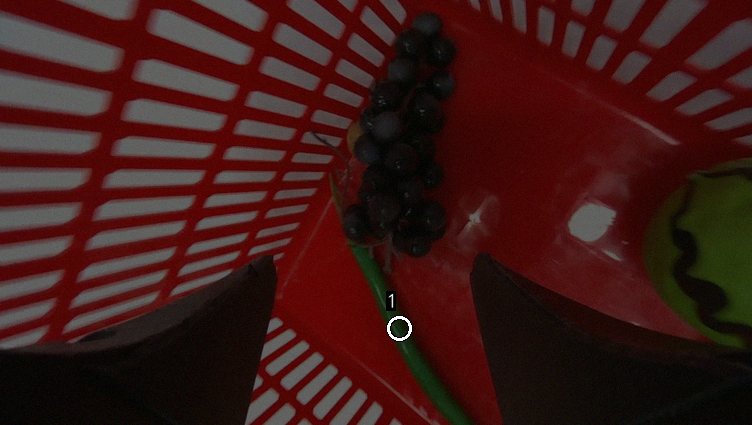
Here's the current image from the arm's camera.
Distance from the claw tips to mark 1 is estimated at 5 inches.
